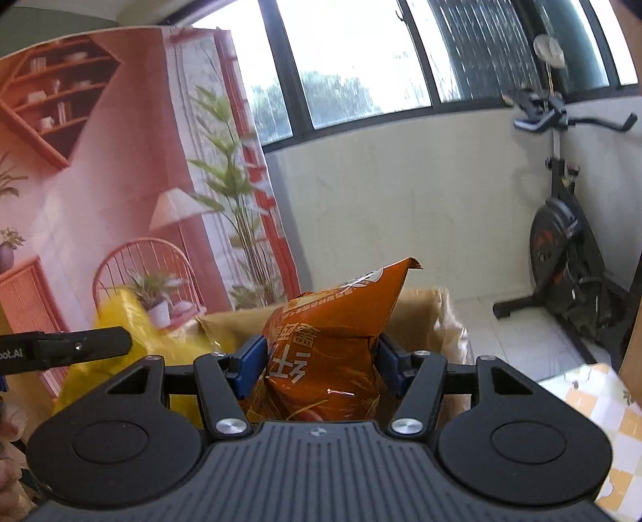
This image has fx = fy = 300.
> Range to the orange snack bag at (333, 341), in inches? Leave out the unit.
4.8
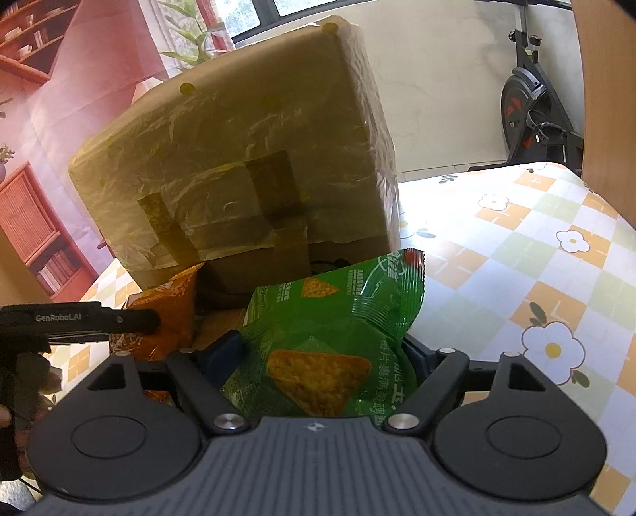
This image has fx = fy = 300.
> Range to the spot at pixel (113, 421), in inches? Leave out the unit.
1.8
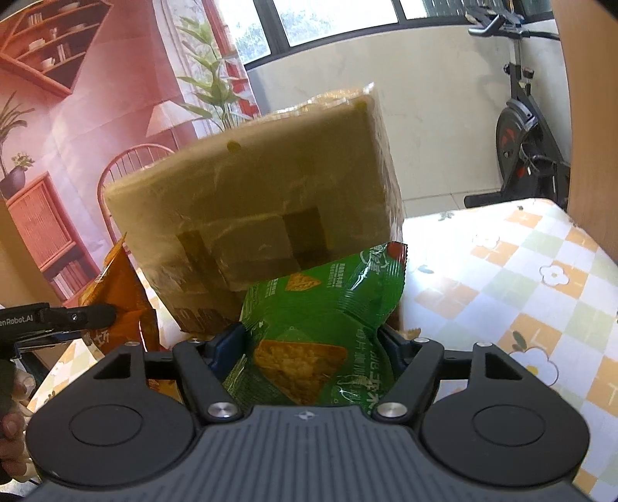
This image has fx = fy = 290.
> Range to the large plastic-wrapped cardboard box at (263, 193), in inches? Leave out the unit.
8.0
